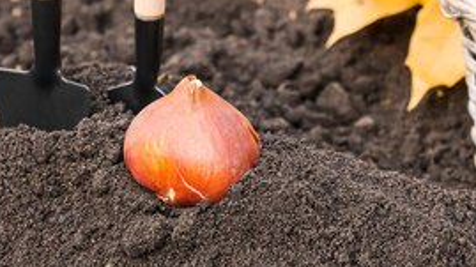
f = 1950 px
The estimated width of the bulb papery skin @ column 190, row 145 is 4.1 centimetres.
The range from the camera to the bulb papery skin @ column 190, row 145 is 59.2 centimetres.
